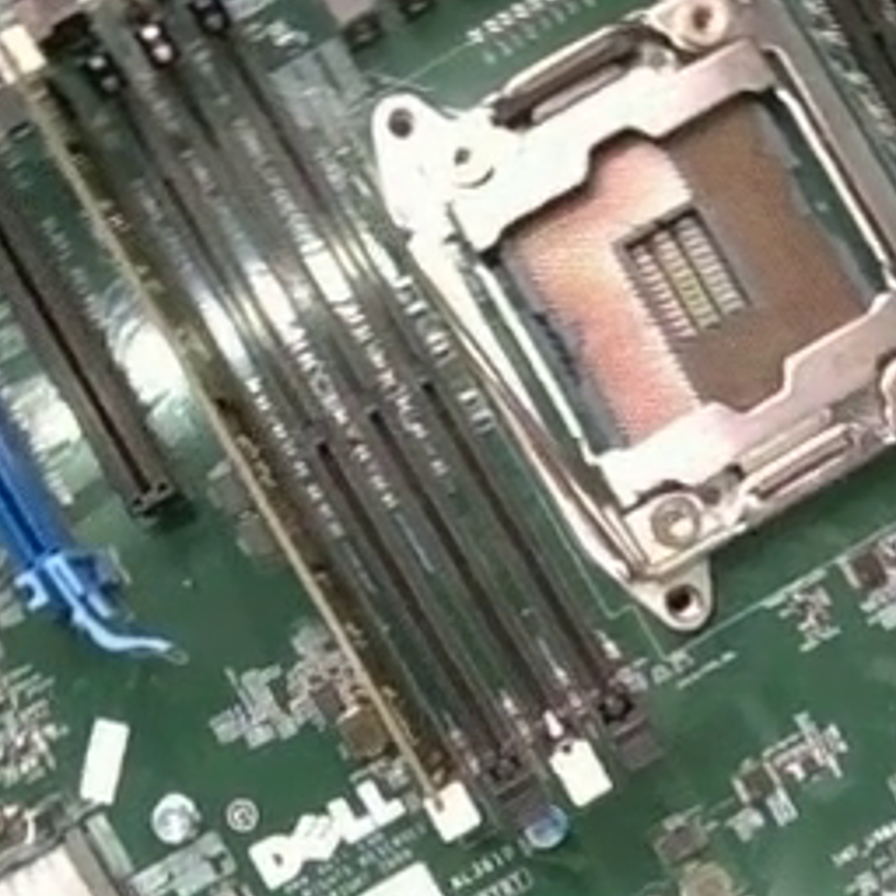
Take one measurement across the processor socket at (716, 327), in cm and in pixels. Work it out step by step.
Physical size ≈ 8.5 cm
Endpoints: (555, 56), (814, 492)
Size in pixels = √((814 - 555)² + (492 - 56)²) = 507 px
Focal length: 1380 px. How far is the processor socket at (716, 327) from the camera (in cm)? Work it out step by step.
Depth = focal length · physical size / size in pixels = 1380 · 8.5 / 507 = 23.1 cm
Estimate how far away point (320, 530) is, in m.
0.23
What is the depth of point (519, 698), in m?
0.23
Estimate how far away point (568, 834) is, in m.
0.23
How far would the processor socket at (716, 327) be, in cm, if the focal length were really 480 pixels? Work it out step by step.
Depth = focal length · physical size / size in pixels = 480 · 8.5 / 507 = 8.0 cm
